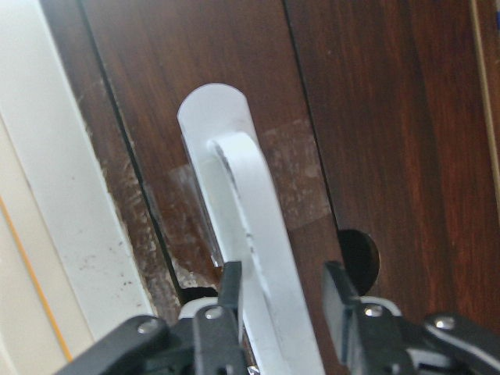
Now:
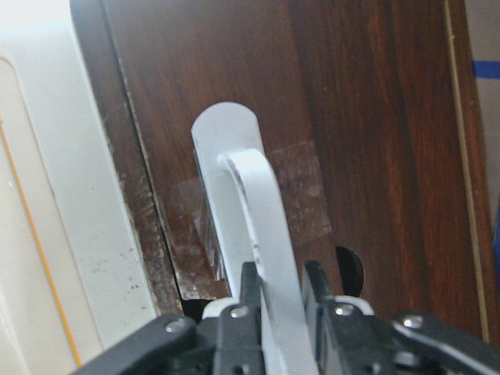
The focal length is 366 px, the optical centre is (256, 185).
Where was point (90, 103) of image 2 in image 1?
[62, 82]
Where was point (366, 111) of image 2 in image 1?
[377, 76]
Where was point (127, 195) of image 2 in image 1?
[111, 184]
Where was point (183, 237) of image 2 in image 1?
[176, 225]
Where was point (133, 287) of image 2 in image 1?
[125, 284]
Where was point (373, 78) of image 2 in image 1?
[384, 38]
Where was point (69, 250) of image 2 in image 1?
[52, 246]
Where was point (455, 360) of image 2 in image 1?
on the gripper
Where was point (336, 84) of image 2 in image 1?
[341, 47]
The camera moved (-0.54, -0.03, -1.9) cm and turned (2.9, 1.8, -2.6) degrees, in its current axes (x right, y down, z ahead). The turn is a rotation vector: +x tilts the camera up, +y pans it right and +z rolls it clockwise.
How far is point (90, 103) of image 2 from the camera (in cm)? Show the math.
Match in image 1: (62, 82)
Lens distortion: small
Without the rotation = (62, 82) rotated by (-2.9, -1.8, 2.6) degrees = (54, 91)
Disparity in x = 54 - 90 = -36 px
Pixels from centre = 54 - 256 = -202 px
Depth = (focal length * move right - pixels from centre * move ahead) / disparity = (366 * (-0.54) - (-202) * (-1.9)) / (-36) = (-197.64 - 383.8) / (-36) = -581.44 / (-36) = 16.2 cm
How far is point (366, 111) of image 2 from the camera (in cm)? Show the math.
Match in image 1: (377, 76)
Lens distortion: small
Without the rotation = (377, 76) rotated by (-2.9, -1.8, 2.6) degrees = (367, 102)
Disparity in y = 102 - 111 = -9 px, too small to triangulate
Estimated depth: about 19.8 cm
